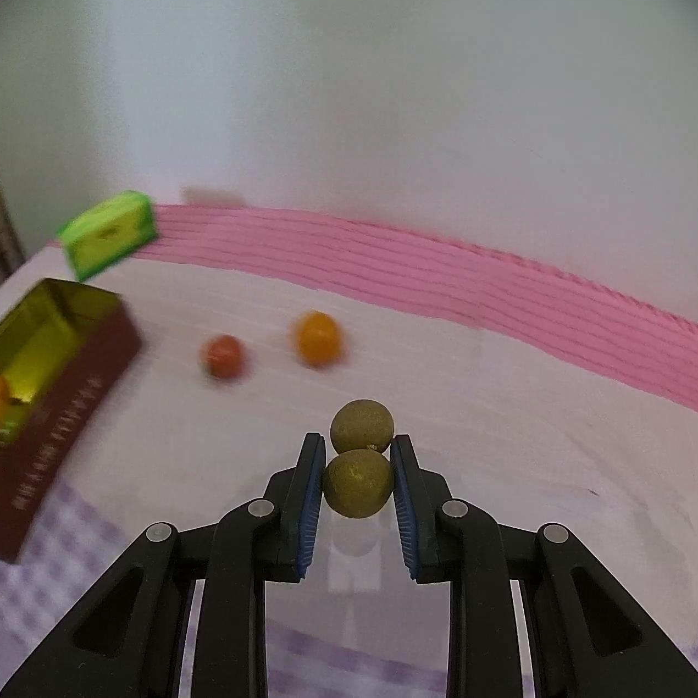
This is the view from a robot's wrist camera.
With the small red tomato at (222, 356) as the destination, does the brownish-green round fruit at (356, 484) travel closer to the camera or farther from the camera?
farther
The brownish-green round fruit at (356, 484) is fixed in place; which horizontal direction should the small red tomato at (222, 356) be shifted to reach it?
right
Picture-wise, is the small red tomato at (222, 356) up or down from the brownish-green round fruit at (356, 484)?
up
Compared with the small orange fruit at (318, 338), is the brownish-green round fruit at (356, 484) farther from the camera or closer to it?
closer
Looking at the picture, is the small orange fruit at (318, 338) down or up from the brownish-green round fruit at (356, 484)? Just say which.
up
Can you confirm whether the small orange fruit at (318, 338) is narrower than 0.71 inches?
no
